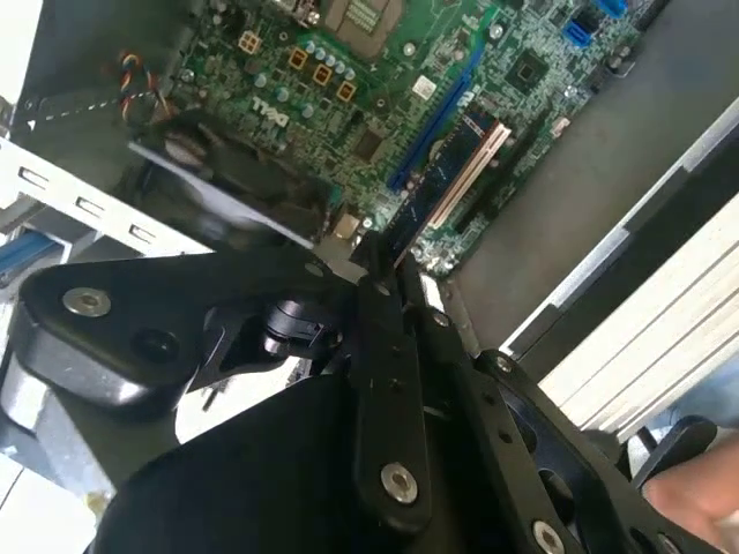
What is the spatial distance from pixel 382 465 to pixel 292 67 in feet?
0.97

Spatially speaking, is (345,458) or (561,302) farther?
(561,302)

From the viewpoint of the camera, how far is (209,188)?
19.7 centimetres

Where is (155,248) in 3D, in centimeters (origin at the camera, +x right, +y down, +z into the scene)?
(-9.0, -1.2, 19.1)

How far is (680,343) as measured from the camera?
1.413 feet

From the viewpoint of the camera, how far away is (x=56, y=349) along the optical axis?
0.06 meters

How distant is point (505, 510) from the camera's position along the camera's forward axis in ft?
0.21

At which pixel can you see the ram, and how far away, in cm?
(455,173), 13.6 cm

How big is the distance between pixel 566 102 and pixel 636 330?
9.03 inches

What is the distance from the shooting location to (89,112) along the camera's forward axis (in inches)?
8.95

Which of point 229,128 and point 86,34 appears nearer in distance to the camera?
point 86,34

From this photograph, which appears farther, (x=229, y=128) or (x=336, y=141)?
(x=336, y=141)

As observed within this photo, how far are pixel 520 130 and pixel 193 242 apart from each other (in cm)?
24.2

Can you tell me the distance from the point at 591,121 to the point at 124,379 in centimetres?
32.3

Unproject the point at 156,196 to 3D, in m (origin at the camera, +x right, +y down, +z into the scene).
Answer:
(-0.093, -0.035, 0.200)

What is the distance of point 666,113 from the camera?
243 millimetres

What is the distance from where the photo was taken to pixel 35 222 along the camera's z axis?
328 millimetres

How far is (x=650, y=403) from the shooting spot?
18.49 inches
